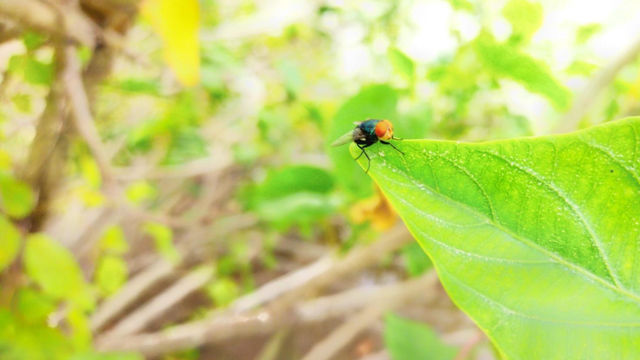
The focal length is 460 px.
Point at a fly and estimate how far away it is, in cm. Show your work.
Location: (369, 136)
Opposite edges: (331, 142), (394, 132)
Span in pixels = √((394 - 331)² + (142 - 132)²) = 64 px
True span ≈ 1.1 cm
Depth = focal length · true span / span in pixels = 460 · 1.1 / 64 = 7.9 cm
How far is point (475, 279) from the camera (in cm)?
6.2
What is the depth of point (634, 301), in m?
0.06
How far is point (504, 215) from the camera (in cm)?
6.1
